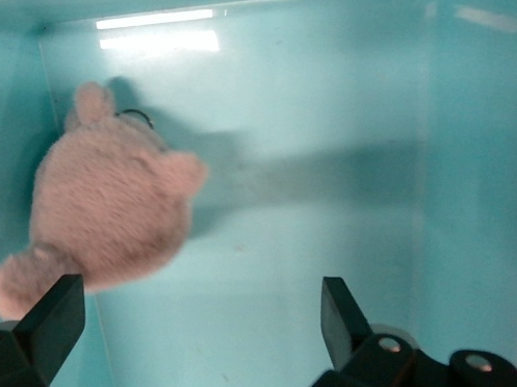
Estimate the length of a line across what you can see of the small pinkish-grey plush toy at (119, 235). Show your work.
Actual size ≈ 7.5 cm
Edge pixels: (33, 193), (170, 261)
Apparent size = √((170 − 33)² + (261 − 193)²) = 153 px
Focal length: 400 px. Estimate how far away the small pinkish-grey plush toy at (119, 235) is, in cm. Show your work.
Depth = focal length × actual size ÷ apparent size = 400 × 7.5 ÷ 153 = 19.6 cm
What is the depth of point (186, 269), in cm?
27.4
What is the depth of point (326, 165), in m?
0.241
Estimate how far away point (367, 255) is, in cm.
25.4
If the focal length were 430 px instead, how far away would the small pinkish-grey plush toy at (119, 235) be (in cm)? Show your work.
Depth = focal length × actual size ÷ apparent size = 430 × 7.5 ÷ 153 = 21.1 cm
